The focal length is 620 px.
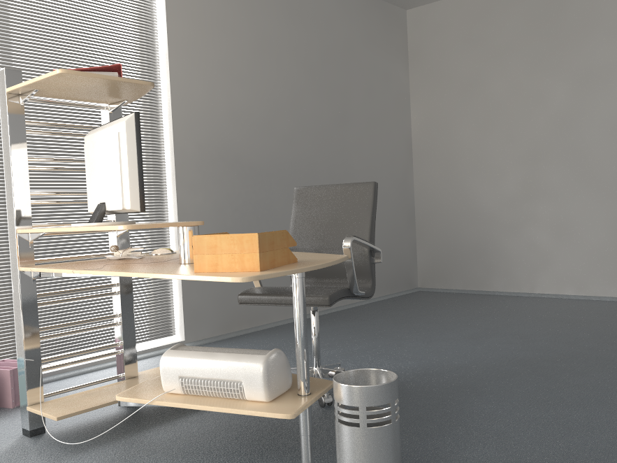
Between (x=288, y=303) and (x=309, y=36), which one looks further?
(x=309, y=36)

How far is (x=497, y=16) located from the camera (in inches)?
233

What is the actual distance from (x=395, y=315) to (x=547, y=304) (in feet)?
4.42

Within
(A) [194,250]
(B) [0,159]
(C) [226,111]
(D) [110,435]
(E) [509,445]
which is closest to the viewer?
(A) [194,250]

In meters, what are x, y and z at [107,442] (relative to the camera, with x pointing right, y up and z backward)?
(-0.83, -0.87, -2.56)

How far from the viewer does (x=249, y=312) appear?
4.80 metres

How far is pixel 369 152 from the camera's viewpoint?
6034mm

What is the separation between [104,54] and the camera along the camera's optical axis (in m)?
4.00

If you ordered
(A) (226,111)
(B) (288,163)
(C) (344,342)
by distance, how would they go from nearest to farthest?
(C) (344,342), (A) (226,111), (B) (288,163)

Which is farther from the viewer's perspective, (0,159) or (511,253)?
(511,253)

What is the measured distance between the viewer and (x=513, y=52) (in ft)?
19.1

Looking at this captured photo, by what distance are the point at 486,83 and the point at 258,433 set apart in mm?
4579

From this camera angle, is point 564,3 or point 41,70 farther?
point 564,3

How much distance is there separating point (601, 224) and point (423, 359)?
270 cm

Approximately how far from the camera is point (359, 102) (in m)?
5.92

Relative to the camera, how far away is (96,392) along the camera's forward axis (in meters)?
2.82

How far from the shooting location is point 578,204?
5.51 metres

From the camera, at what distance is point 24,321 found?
267 cm

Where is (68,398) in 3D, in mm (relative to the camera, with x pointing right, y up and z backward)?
(-1053, -733, -2753)

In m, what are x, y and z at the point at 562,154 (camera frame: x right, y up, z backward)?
(2.31, 0.70, -5.57)

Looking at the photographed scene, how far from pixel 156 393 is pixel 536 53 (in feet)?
16.0

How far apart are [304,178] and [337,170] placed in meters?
0.48

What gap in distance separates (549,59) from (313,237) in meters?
3.55
